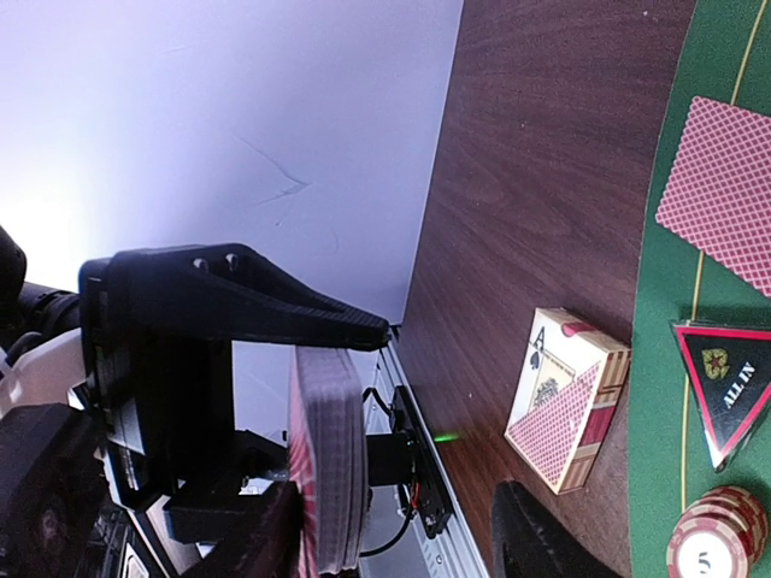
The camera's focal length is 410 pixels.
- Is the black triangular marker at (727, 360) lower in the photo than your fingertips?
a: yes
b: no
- b
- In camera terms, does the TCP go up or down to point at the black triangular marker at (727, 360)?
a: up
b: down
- a
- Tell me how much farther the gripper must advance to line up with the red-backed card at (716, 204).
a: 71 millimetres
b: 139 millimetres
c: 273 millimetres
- a
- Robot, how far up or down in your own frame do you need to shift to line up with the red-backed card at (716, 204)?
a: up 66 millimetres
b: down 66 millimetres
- a
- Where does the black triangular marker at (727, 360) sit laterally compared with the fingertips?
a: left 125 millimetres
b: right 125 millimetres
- b
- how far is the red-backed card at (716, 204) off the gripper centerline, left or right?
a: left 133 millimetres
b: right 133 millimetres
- b
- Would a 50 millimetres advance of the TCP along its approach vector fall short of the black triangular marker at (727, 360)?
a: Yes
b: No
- b
